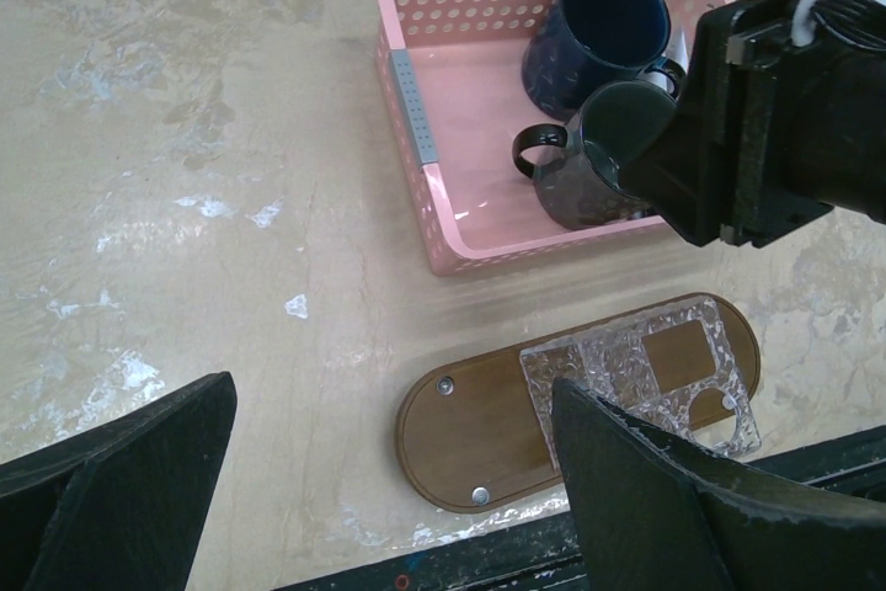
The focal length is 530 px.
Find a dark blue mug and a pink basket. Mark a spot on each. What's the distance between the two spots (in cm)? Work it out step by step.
Dark blue mug: pixel (604, 24), depth: about 43.5 cm
Pink basket: pixel (452, 42), depth: about 44.1 cm
Offset in the image plane: about 12.7 cm
Depth offset = 44.1 - 43.5 = 0.6 cm
Distance = sqrt(offset in the image plane^2 + depth offset^2) = sqrt(12.7^2 + 0.6^2) = 12.7 cm
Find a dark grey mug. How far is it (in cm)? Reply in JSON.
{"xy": [619, 122], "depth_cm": 37.6}
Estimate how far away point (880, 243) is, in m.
0.525
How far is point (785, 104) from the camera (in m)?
0.193
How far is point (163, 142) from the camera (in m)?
0.375
